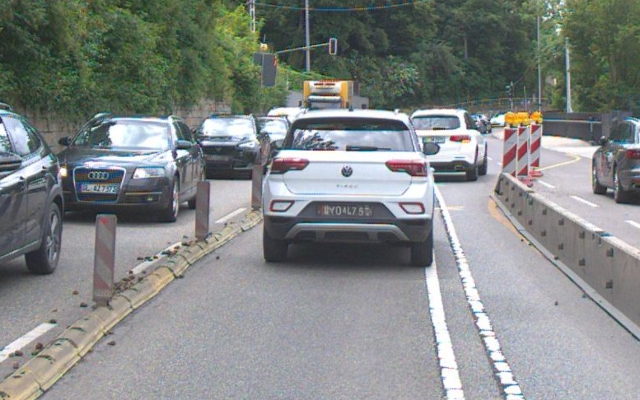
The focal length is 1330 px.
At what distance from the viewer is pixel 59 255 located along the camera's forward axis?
41.5ft

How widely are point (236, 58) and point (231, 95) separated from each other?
4021mm

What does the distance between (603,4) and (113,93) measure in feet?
105

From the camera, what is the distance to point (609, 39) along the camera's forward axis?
61168 mm

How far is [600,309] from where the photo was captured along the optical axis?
35.5ft

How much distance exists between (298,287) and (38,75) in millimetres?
14741

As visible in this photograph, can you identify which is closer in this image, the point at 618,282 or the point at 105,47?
the point at 618,282

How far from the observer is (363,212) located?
12872mm

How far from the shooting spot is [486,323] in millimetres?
10076

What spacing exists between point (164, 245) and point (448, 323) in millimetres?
5891

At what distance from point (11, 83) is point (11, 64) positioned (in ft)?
2.15

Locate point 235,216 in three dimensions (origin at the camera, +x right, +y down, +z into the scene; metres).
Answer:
(-1.29, 0.22, 20.16)

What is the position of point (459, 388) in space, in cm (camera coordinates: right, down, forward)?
(79, 102, 766)

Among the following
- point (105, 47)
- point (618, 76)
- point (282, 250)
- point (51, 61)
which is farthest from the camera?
point (618, 76)

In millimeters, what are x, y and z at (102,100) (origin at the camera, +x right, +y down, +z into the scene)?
(-5150, -2249, 31314)

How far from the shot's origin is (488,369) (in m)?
8.33

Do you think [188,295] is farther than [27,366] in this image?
Yes

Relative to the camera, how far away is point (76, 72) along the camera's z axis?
94.9 feet

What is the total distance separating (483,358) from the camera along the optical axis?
864 cm

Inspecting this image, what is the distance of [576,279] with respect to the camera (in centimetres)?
1269

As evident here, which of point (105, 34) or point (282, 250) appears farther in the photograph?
point (105, 34)

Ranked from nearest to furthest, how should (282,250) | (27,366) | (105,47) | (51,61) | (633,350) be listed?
(27,366) < (633,350) < (282,250) < (51,61) < (105,47)

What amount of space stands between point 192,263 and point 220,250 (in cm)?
165
